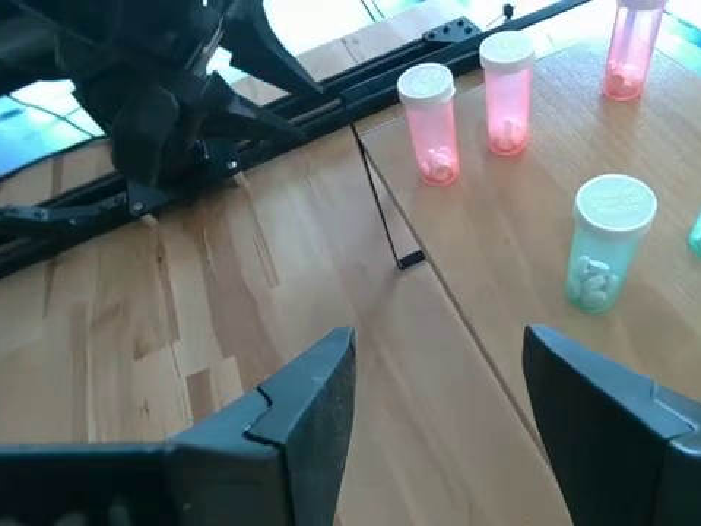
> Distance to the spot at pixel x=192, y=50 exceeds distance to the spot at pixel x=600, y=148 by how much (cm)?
5.8 centimeters
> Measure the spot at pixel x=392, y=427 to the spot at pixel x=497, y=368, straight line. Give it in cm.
16.6 centimeters
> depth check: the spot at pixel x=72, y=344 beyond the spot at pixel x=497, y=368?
yes
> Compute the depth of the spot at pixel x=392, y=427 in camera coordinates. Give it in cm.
34.2 centimeters
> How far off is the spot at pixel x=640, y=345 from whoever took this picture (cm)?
18.5 centimeters
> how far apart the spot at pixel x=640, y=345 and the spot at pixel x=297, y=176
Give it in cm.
40.0 centimeters
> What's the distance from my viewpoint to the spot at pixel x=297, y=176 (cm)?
52.0 centimeters
